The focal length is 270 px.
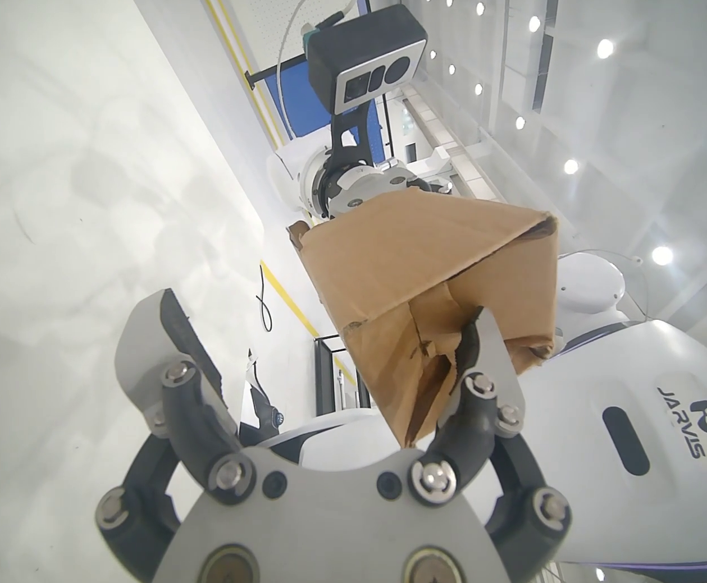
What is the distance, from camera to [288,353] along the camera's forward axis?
193.8cm

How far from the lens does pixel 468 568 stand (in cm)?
4.5

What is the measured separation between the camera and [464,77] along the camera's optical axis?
5.53 m

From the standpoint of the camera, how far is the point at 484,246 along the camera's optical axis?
0.295 feet

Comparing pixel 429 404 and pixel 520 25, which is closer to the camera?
pixel 429 404

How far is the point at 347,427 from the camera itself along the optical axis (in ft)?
1.51

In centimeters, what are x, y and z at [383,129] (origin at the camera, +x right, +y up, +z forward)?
(31.4, 167.4, 278.1)

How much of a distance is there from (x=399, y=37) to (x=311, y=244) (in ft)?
0.42

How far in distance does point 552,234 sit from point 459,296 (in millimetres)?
44

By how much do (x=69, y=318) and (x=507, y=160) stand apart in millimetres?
6613

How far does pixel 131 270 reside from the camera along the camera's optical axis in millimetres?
234

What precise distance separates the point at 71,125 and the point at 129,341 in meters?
0.26

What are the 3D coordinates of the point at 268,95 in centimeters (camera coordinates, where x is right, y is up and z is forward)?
(-80.0, 185.1, 244.7)

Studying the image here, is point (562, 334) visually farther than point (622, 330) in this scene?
Yes

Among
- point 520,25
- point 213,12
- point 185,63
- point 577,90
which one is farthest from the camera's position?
point 520,25

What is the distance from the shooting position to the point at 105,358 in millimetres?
194

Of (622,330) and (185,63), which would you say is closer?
(622,330)

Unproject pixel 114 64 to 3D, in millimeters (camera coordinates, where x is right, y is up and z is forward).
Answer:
(-254, 245, 248)

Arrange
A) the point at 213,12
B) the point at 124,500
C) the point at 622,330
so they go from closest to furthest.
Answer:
1. the point at 124,500
2. the point at 622,330
3. the point at 213,12

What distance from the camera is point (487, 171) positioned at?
5.84m

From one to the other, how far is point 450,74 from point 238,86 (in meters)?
5.58

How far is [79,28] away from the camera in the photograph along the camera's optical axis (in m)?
0.21

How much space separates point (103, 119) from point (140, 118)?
0.189ft
